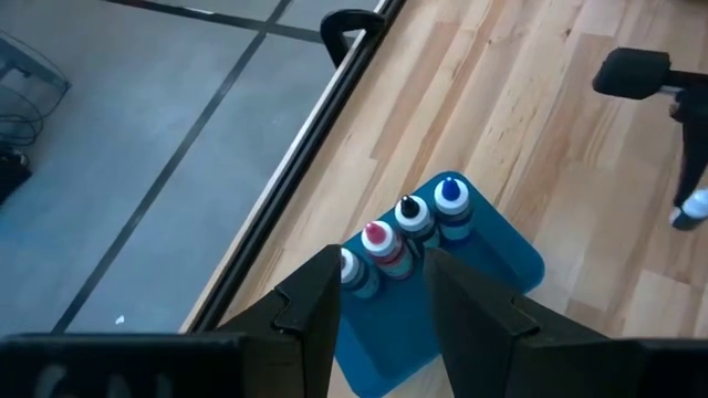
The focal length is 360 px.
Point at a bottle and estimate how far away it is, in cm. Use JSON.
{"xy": [389, 253], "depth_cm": 31.5}
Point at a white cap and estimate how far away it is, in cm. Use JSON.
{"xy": [450, 208], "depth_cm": 29.7}
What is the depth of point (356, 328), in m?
0.376
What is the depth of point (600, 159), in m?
0.376
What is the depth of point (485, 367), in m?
0.071
